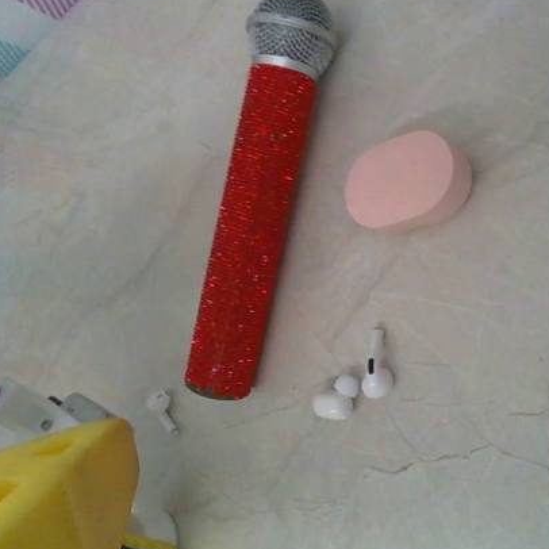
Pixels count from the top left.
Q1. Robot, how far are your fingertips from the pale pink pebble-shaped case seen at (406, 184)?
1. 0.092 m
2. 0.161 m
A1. 2

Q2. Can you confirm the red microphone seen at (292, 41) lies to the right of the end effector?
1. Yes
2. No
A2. 2

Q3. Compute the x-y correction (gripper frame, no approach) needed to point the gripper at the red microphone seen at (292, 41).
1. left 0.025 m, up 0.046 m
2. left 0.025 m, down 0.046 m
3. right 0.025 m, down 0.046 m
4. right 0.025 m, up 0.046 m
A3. 1

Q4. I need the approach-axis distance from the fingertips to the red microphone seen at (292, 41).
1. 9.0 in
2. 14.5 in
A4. 1

